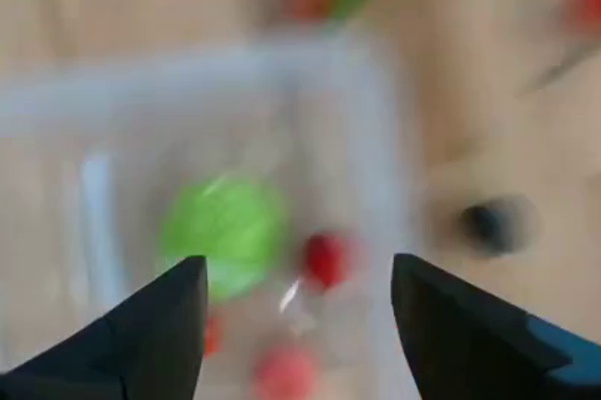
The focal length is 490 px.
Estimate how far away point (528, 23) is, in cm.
21.3
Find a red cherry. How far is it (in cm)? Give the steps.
Position in the image: (328, 245)
Edge pixels: (326, 232), (326, 290)
Apparent size = 290 - 232 = 58 px
Physical size: about 2.7 cm
Distance = focal length * physical size / apparent size = 490 * 2.7 / 58 = 22.8 cm
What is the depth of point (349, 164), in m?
0.224
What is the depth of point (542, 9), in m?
0.212
